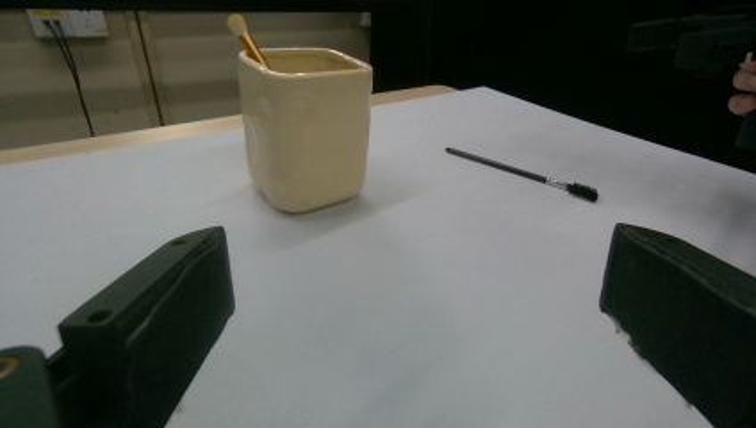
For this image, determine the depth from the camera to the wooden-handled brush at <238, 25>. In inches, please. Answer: 10.9 inches
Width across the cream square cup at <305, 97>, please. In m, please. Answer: 0.095 meters
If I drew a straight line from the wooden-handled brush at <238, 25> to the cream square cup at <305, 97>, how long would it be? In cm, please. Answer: 8.3 centimeters
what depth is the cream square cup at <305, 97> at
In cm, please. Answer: 25.4 centimeters
